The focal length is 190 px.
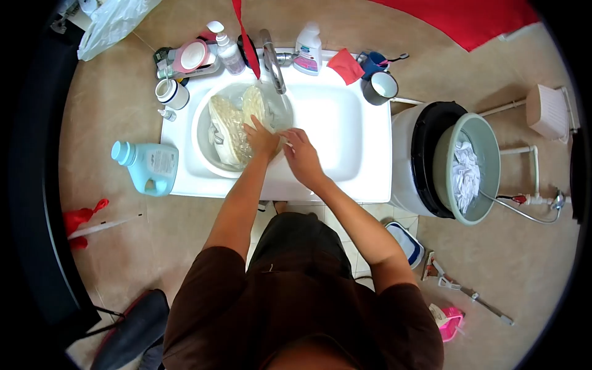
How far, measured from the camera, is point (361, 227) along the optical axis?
0.355 meters

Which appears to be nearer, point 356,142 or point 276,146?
point 276,146

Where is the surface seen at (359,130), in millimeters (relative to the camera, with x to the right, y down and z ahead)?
(210, -148, 594)

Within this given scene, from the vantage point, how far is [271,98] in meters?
0.658

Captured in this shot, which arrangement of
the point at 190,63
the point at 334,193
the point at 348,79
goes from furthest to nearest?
the point at 348,79 > the point at 190,63 > the point at 334,193

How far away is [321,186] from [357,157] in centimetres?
27.6

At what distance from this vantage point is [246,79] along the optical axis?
576mm

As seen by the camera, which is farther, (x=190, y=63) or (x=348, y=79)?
(x=348, y=79)

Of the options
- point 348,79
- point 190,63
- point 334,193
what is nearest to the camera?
point 334,193

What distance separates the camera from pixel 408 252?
4.666ft

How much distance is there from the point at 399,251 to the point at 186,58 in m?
0.756

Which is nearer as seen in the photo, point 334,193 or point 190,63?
point 334,193

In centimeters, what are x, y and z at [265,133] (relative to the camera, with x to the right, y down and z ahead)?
(-9.4, -12.6, 56.0)

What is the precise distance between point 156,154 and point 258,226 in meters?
0.827

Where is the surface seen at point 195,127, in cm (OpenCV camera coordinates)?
(-34.0, -15.8, 55.6)

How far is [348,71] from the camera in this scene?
54.5 centimetres

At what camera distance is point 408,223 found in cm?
142.8

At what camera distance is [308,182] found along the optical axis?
1.278 feet

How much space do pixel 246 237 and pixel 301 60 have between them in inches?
19.95

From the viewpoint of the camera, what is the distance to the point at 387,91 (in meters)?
0.566

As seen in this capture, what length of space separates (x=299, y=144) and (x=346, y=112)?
1.100ft

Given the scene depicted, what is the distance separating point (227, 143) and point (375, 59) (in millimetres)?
549

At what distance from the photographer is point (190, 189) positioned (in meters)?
0.644
